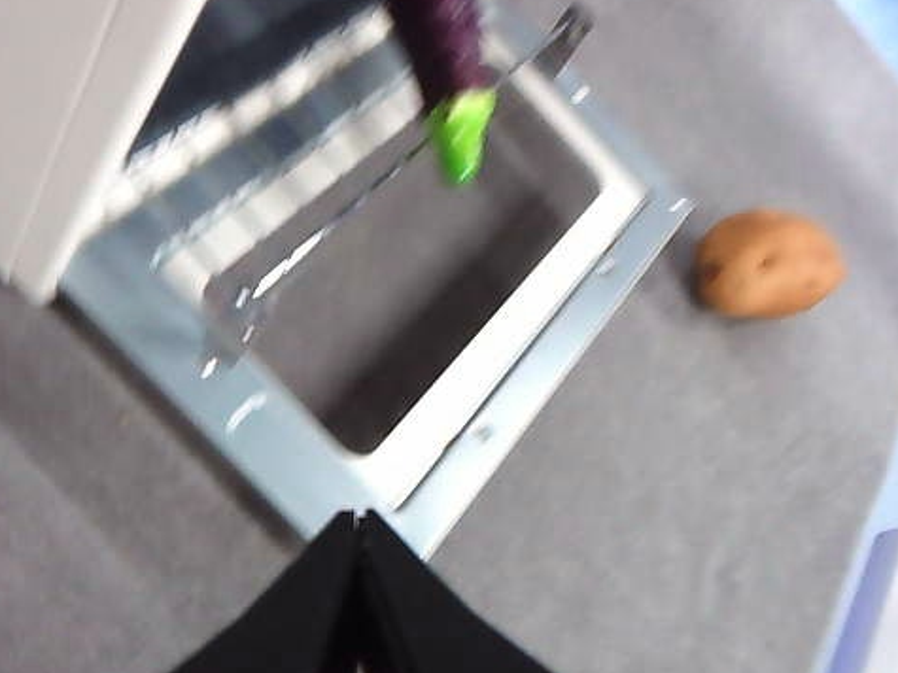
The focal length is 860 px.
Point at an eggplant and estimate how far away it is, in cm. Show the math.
Pixel: (426, 2)
Endpoints: (404, 49), (480, 20)
Span in the image = √((480 − 404)² + (49 − 20)²) = 81 px
Real span ≈ 3.0 cm
Depth = focal length × real span ÷ span in the image = 860 × 3.0 ÷ 81 = 31.9 cm
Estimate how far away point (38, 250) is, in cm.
26.4
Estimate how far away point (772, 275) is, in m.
0.473
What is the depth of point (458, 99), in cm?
32.1
